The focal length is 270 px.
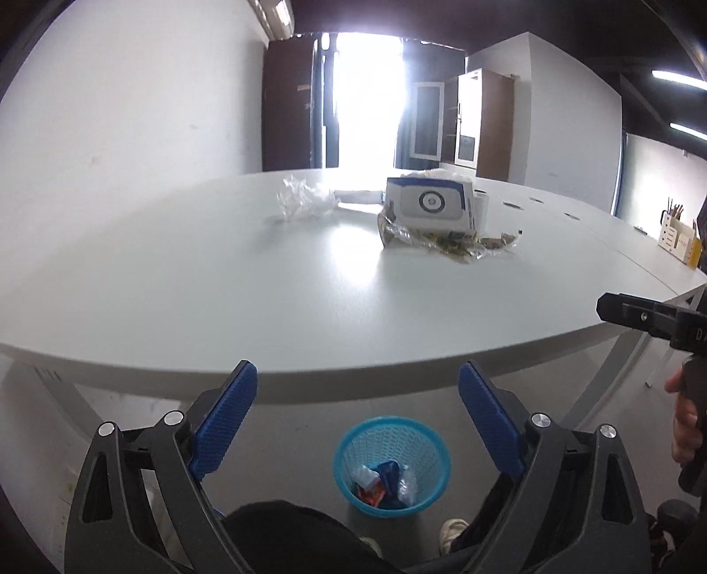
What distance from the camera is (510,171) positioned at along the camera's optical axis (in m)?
2.372

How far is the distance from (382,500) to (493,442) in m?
0.741

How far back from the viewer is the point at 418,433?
63.1 centimetres

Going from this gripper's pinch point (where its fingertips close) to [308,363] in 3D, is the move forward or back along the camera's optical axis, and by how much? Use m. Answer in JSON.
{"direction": "forward", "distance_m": 0.029}

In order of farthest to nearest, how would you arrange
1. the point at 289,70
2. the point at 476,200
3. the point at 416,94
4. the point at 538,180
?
the point at 416,94 → the point at 538,180 → the point at 289,70 → the point at 476,200

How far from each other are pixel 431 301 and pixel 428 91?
12.307 ft

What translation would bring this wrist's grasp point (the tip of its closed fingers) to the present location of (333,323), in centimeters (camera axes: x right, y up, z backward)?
(-1.7, 1.2, -6.5)

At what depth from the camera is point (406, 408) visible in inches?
37.95

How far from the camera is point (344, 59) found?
2.710 metres

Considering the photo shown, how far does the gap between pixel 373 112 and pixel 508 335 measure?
3.916m

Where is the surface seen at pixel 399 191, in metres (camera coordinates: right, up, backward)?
(0.055, 0.130, -0.336)

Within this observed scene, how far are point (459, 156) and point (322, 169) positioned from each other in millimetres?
2289

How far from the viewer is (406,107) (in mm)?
2959

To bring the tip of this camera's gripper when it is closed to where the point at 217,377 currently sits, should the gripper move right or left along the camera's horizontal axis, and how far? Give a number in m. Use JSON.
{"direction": "left", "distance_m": 0.088}

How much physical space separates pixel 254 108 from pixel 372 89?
2.007 m

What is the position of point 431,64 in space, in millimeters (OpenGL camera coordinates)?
(999, 3055, -2600)

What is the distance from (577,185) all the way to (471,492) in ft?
10.648

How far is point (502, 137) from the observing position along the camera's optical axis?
2.197 metres

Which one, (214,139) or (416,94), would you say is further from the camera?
(416,94)

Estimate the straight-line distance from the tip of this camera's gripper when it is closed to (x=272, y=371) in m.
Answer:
0.057

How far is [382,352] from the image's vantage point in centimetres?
17.1

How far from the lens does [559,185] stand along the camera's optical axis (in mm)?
2180

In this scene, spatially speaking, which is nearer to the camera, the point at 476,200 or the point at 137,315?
the point at 137,315

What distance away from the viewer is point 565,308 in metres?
0.214

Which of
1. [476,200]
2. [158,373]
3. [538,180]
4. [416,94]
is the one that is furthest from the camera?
[416,94]

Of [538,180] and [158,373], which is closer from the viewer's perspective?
[158,373]

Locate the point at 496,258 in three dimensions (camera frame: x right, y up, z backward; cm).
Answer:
(17.6, 4.2, -31.1)
